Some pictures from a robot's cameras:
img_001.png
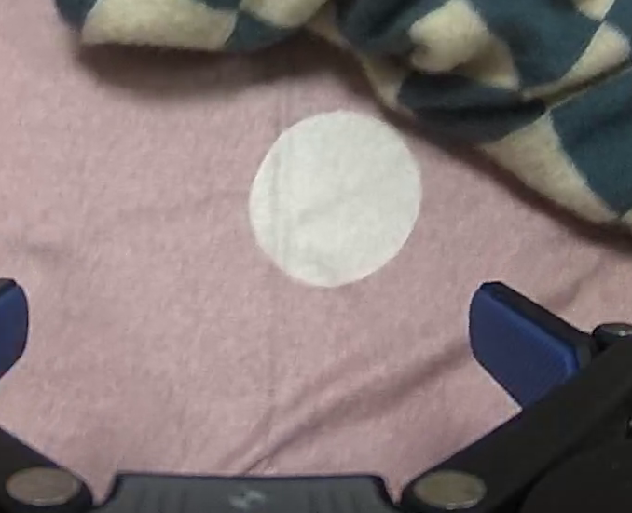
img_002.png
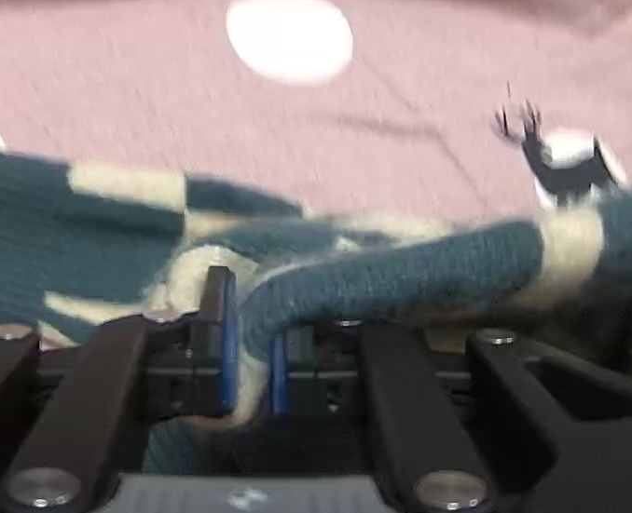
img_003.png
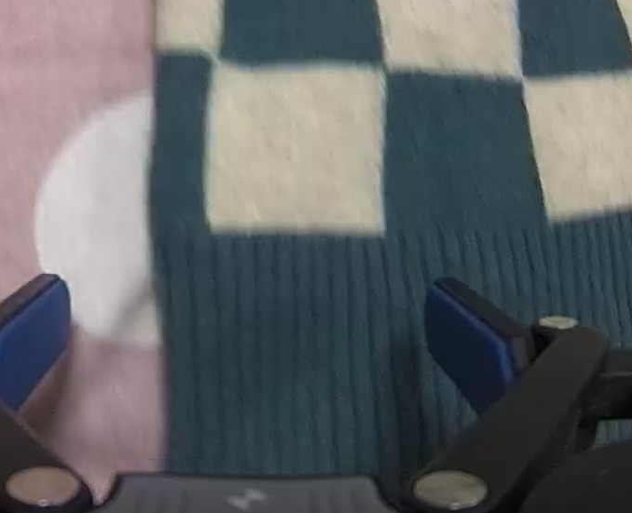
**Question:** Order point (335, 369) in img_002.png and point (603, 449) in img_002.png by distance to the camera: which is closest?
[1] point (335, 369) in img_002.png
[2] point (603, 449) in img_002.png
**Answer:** 2

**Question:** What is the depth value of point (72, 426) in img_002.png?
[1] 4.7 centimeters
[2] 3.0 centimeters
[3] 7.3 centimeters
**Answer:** 3

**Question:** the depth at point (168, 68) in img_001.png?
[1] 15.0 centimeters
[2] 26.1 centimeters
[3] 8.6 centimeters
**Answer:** 2

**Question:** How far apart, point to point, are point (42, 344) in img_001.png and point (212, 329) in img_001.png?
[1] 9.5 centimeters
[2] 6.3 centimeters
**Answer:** 2

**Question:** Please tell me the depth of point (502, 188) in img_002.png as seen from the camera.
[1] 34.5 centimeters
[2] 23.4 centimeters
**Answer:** 1

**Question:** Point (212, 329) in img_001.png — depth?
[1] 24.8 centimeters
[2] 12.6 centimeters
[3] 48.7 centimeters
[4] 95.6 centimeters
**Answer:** 1

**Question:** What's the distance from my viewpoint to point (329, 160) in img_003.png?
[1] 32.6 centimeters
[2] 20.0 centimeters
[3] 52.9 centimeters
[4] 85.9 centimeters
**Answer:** 2

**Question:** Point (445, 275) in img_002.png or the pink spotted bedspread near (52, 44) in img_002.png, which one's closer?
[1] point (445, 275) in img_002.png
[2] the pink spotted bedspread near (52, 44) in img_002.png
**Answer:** 1

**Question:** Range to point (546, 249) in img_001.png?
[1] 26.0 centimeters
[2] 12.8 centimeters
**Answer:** 1

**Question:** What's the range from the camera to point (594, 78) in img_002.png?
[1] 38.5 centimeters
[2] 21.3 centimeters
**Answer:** 1

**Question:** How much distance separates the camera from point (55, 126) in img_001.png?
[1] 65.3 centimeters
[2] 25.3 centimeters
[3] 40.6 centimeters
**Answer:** 2

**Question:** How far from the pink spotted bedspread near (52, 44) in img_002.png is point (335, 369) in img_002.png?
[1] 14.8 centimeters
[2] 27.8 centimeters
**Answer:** 2

